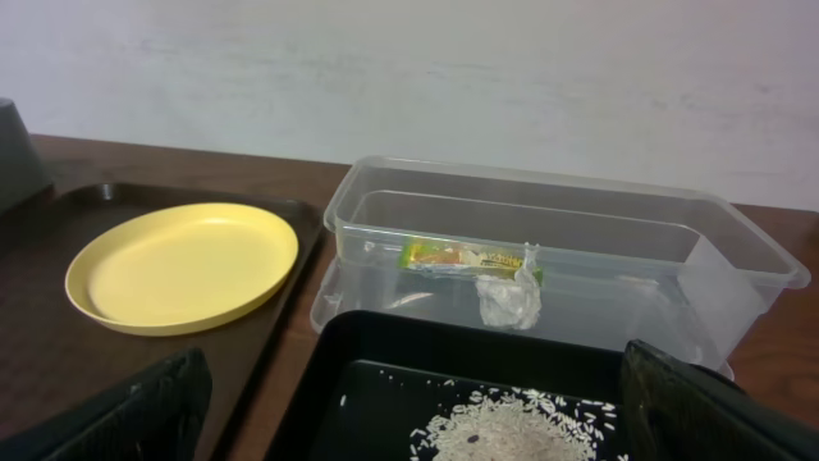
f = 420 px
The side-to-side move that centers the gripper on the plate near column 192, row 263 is 198 mm left.
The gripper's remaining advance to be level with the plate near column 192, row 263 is 259 mm.
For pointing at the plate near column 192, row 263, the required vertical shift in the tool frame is down.
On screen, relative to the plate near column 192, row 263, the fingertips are lower.
